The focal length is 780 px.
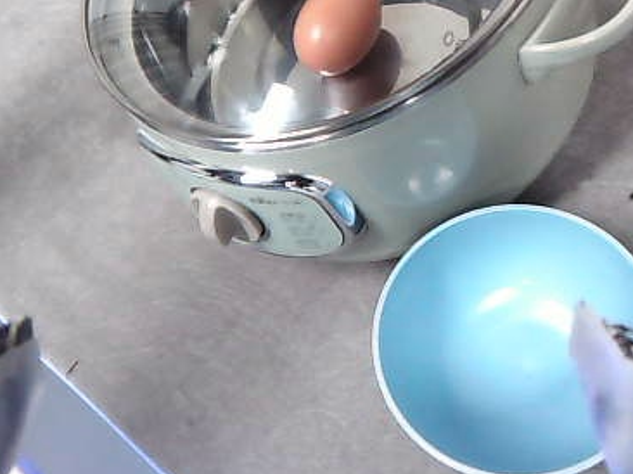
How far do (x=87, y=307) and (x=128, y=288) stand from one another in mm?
29

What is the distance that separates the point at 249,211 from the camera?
1.172 ft

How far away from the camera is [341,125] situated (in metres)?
0.312

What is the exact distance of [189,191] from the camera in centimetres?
37.5

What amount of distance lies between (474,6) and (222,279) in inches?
8.36

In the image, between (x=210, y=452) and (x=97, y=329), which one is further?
(x=97, y=329)

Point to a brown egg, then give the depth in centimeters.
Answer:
(336, 23), 39.7 centimeters

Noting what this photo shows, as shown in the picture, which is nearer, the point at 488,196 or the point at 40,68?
the point at 488,196

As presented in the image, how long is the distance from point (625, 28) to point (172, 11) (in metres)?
0.231

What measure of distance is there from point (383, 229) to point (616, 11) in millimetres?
205

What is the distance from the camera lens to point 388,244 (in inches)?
15.01

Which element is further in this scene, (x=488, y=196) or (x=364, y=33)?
(x=364, y=33)

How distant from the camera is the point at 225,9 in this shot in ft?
1.432

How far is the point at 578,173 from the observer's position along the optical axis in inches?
16.24

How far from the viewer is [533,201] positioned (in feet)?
1.359

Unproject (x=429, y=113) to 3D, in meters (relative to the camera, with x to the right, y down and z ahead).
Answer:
(0.046, -0.050, 0.311)

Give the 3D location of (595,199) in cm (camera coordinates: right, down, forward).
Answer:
(14.4, -1.9, 40.4)

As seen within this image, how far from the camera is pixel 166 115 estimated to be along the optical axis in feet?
1.158
